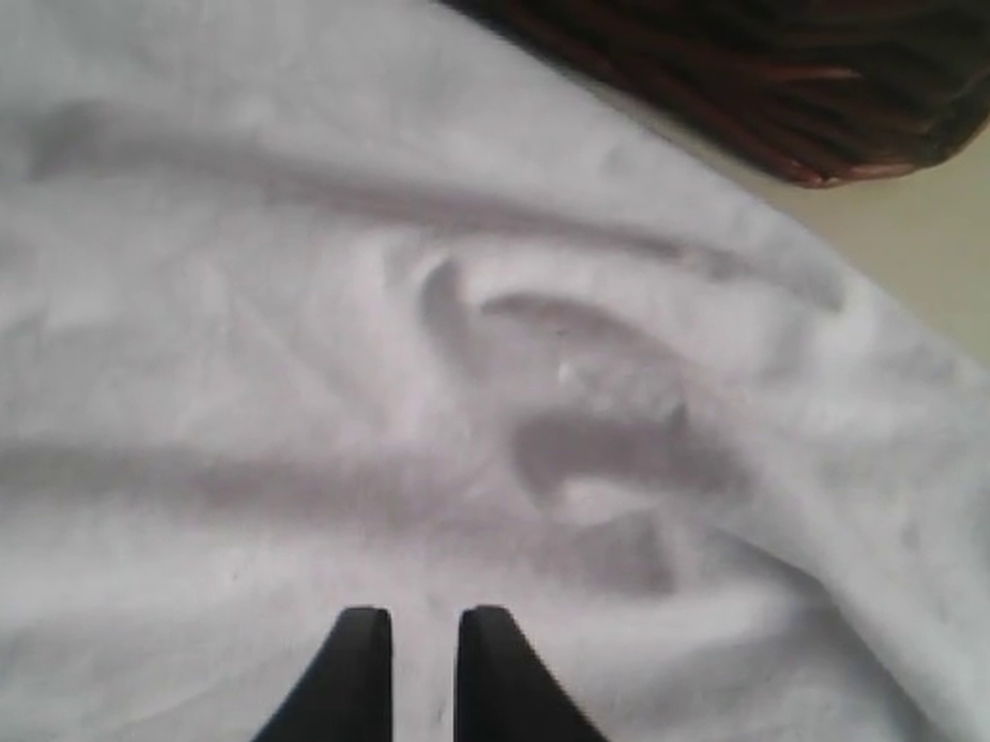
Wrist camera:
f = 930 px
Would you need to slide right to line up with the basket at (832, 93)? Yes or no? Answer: yes
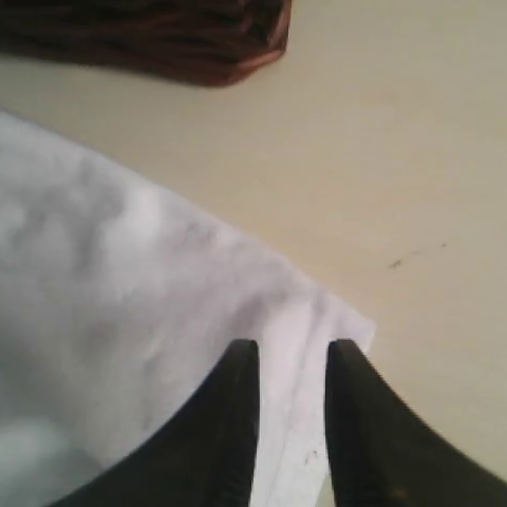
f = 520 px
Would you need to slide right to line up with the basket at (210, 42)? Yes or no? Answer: no
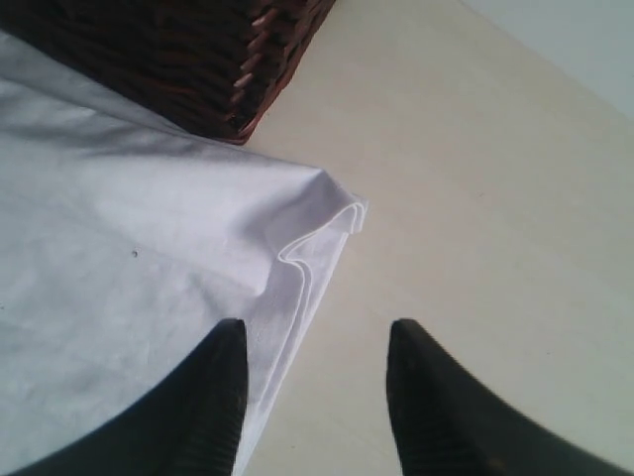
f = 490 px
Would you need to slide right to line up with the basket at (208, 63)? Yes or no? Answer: no
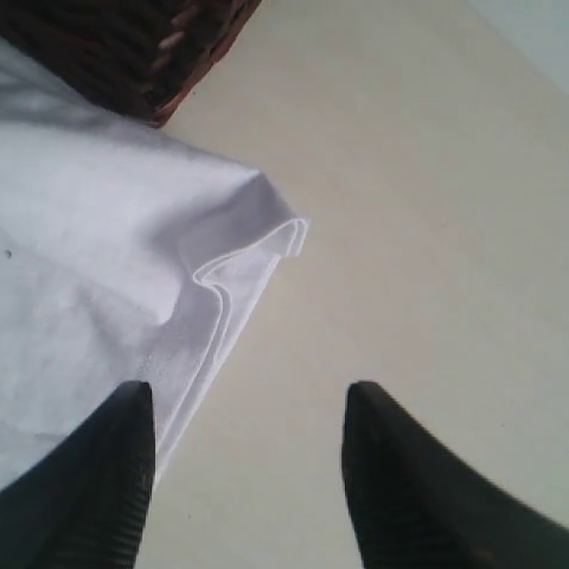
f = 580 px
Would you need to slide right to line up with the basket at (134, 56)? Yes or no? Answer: no
